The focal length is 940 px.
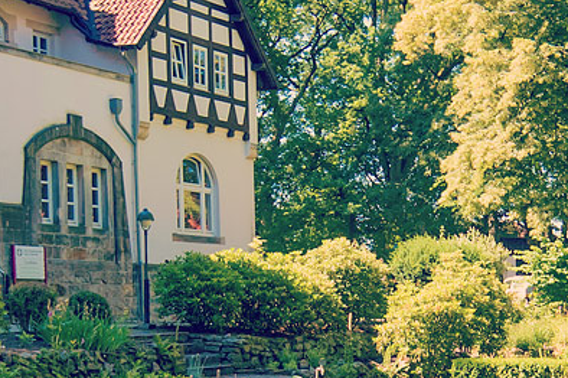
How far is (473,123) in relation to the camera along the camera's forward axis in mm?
29834

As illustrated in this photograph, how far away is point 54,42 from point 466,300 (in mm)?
12977

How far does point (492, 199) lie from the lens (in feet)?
94.1

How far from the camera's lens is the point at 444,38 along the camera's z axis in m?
30.5

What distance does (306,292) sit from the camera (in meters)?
19.6

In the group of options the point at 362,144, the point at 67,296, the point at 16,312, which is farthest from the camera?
the point at 362,144

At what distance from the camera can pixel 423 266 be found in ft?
81.2

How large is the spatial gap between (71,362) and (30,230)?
7.06 metres

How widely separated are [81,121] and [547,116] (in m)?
13.7

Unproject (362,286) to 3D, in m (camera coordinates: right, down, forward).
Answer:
(1.79, 2.21, 21.32)

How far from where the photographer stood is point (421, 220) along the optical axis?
35.5 meters

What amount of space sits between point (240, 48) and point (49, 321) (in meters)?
14.8

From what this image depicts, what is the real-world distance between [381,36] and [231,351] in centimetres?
2169

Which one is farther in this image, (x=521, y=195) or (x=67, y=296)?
(x=521, y=195)

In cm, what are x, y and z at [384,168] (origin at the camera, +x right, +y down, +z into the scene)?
(404, -84, 3794)

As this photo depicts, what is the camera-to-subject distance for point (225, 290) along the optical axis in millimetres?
19026

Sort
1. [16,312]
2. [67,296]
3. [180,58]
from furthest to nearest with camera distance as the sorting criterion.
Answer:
1. [180,58]
2. [67,296]
3. [16,312]

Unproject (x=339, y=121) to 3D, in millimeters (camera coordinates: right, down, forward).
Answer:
(2176, -2594, 36930)

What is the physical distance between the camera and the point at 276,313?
63.1 ft

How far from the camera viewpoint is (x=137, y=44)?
79.3 feet

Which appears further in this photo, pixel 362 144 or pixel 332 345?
pixel 362 144

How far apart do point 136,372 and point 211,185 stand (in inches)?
550
